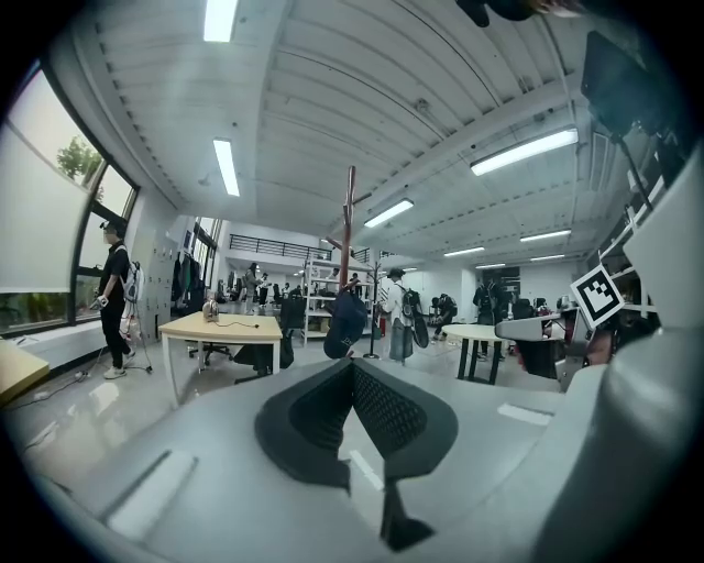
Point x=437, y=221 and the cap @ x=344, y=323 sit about 3.66m from each other.
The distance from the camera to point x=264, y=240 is 5.26m.
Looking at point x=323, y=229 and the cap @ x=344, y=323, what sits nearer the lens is the cap @ x=344, y=323.
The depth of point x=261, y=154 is 1.74m.
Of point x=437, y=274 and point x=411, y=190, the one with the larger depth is point x=437, y=274.
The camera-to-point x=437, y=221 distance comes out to 3.33m.
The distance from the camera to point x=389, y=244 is 4.86m.
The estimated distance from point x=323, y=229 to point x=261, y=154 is 2.53m.
